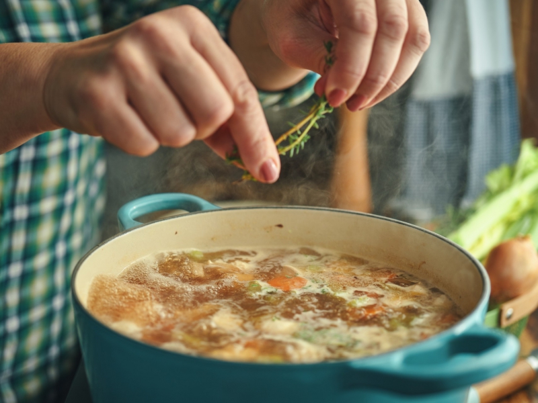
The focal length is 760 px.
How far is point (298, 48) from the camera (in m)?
0.56
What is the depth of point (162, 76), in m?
0.41
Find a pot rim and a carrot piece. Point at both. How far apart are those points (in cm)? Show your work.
Pot rim: pixel (410, 346), depth ≈ 37.8 cm
Carrot piece: pixel (288, 283), depth ≈ 52.2 cm
Offset in the image plane ≈ 5.9 cm
Depth offset = 52.2 - 37.8 = 14.4 cm
Distance = √(offset in the image plane² + depth offset²) = √(5.9² + 14.4²) = 15.6 cm
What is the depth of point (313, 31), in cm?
55.6
